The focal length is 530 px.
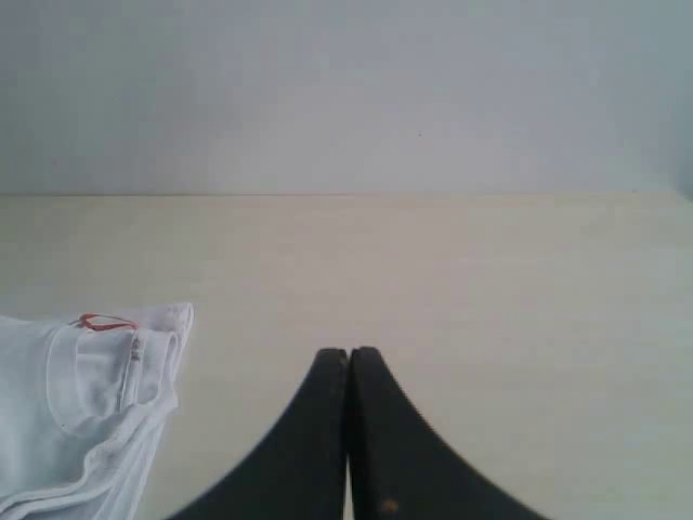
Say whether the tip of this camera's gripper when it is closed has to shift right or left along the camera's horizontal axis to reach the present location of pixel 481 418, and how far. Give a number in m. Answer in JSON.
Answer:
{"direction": "right", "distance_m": 0.090}

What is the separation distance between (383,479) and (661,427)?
0.365 m

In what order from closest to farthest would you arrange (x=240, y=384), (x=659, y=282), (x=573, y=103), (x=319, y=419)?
(x=319, y=419), (x=240, y=384), (x=659, y=282), (x=573, y=103)

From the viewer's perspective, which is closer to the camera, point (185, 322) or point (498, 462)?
point (498, 462)

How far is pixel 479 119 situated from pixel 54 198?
52.8cm

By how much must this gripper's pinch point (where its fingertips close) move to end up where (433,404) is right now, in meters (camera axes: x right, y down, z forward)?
(0.060, 0.081, 0.250)

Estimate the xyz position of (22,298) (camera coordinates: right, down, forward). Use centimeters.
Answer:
(-28.4, 5.3, 47.5)

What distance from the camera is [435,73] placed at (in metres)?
0.599

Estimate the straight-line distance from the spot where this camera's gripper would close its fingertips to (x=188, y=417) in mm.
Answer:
274

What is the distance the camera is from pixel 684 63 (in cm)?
58.8

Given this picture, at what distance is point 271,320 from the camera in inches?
17.72

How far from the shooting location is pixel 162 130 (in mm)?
654

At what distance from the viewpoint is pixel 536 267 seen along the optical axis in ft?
1.753

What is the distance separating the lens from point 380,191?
690 millimetres

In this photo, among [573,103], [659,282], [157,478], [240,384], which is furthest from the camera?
[573,103]

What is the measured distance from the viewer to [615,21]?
1.849 feet

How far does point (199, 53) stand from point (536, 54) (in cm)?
37.3

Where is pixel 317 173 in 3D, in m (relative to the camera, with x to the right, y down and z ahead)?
(-0.034, -0.083, 0.678)

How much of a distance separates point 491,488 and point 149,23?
632 mm

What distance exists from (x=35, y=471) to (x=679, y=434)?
404mm

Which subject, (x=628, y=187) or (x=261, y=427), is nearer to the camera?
(x=261, y=427)

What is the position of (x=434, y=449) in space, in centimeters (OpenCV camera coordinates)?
(1.3, 3.0, 7.7)

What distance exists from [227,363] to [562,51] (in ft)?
1.553

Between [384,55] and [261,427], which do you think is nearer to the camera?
[261,427]

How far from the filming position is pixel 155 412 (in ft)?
1.186

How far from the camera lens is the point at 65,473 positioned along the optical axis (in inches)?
12.60

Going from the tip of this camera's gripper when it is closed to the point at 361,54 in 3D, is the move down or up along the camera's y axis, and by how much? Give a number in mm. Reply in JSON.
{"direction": "up", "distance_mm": 237}
